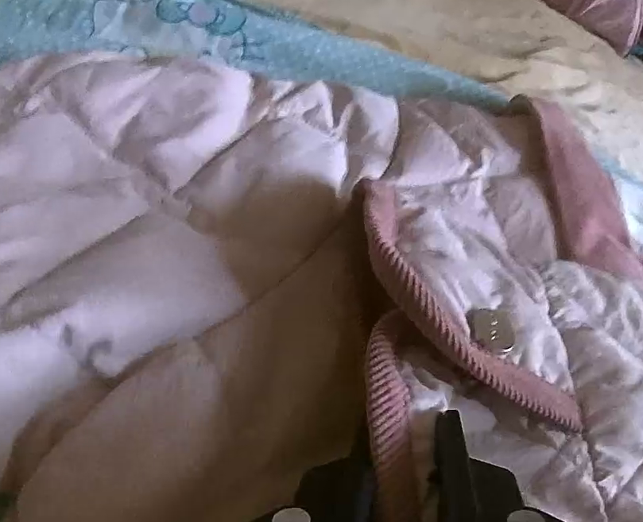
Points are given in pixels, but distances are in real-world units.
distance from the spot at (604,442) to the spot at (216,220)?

approx 13.5 cm

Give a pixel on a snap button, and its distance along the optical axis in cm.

(492,331), 12.6 cm

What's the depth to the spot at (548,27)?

It's 71.4 cm away.

